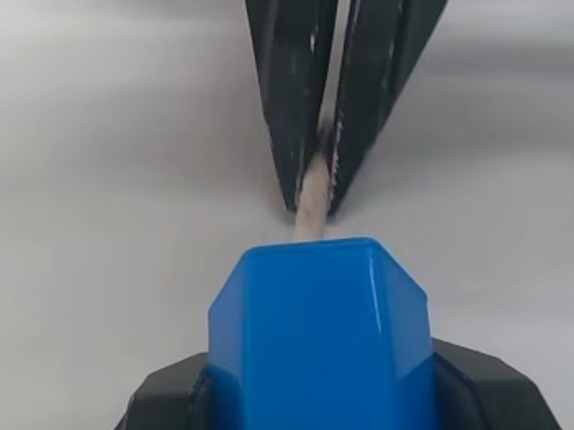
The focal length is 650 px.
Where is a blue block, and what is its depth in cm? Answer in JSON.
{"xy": [327, 383], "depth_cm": 7.6}
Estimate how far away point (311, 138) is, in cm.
11.5
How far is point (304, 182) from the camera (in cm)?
11.7
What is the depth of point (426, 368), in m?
0.085
